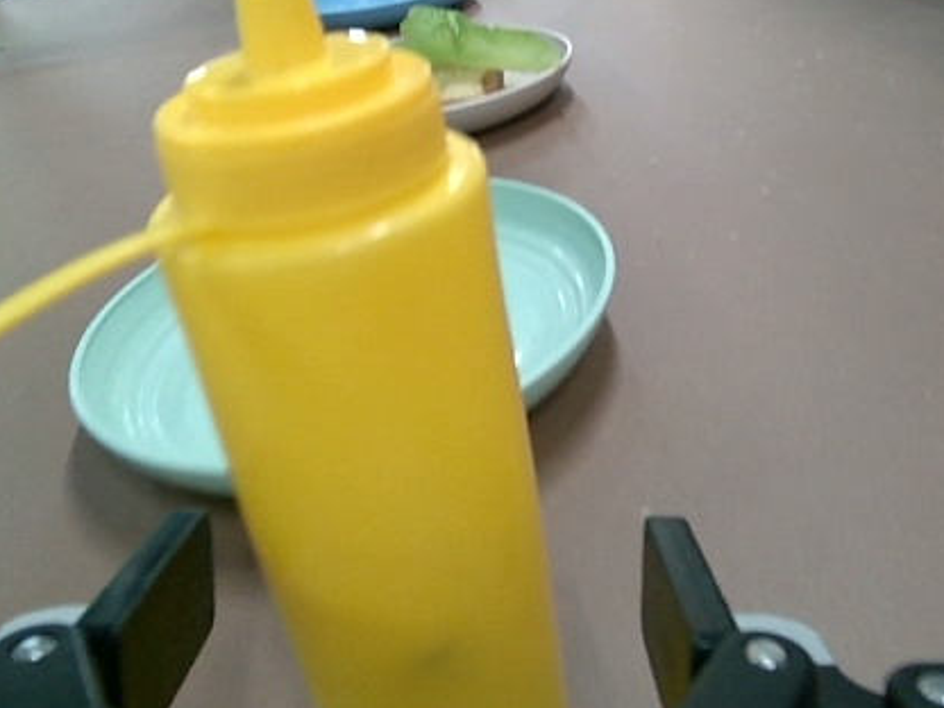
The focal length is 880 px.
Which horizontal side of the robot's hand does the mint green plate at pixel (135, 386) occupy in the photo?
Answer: left
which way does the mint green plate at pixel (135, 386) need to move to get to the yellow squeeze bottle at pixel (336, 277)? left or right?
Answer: right
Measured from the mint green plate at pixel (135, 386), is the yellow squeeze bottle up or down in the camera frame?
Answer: up
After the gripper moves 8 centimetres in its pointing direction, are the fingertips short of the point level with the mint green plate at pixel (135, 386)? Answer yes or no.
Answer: yes
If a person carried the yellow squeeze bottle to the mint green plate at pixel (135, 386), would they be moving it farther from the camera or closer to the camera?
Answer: farther
